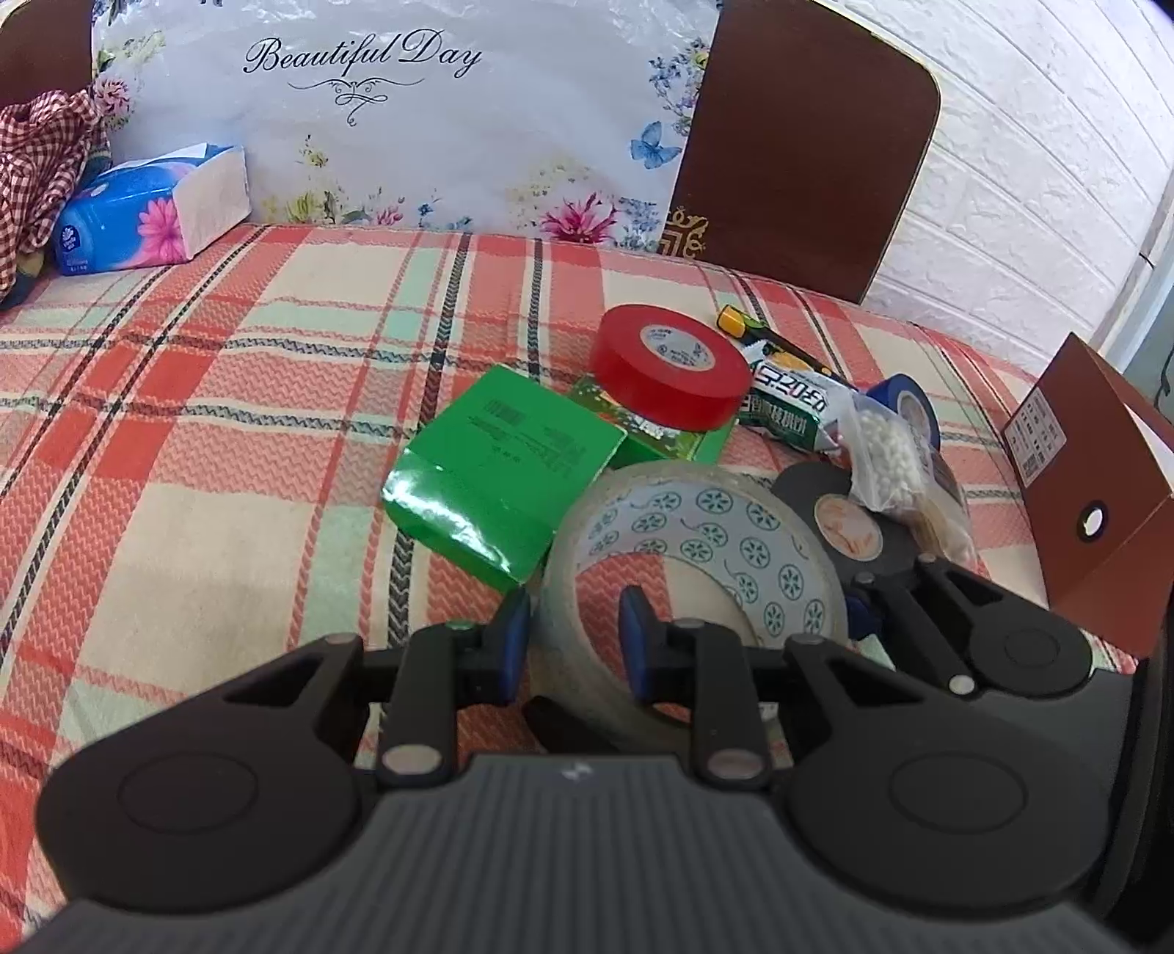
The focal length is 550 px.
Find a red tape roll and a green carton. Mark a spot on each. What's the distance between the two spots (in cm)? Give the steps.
Red tape roll: at (666, 365), depth ≈ 22.5 cm
Green carton: at (486, 481), depth ≈ 17.7 cm
Offset across the image ≈ 8.3 cm
Depth offset = 22.5 - 17.7 = 4.8 cm
Distance = √(offset across the image² + depth offset²) = √(8.3² + 4.8²) = 9.6 cm
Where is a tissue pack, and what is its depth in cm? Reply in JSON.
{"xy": [144, 213], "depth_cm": 23.7}
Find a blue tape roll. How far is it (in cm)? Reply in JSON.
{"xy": [899, 392], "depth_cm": 27.3}
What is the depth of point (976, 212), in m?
0.395
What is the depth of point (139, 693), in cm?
11.6
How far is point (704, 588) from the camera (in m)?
0.185
